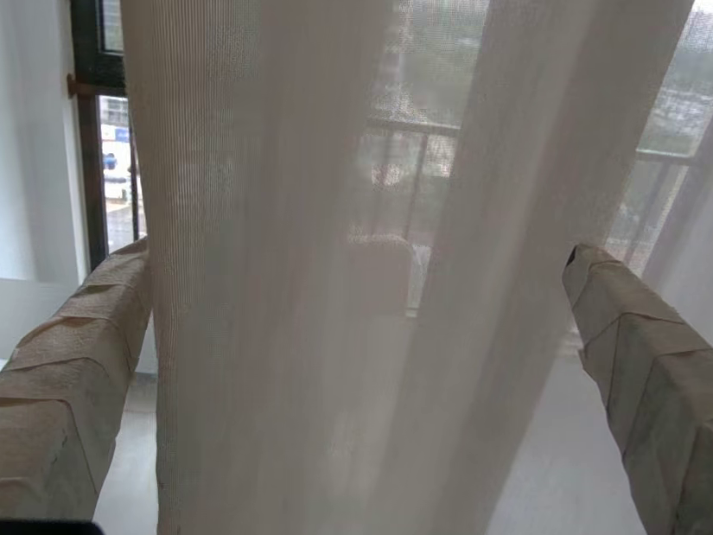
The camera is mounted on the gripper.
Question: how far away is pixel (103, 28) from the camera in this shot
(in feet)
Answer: 5.4 feet

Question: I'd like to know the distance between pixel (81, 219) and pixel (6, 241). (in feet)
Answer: 1.0 feet

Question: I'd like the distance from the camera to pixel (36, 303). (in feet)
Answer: 1.2 feet

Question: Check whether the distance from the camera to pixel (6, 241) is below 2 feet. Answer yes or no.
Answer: No

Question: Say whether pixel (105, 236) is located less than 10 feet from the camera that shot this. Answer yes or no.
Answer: Yes

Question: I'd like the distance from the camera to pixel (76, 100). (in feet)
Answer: 5.6 feet

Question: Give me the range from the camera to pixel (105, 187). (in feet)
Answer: 6.1 feet

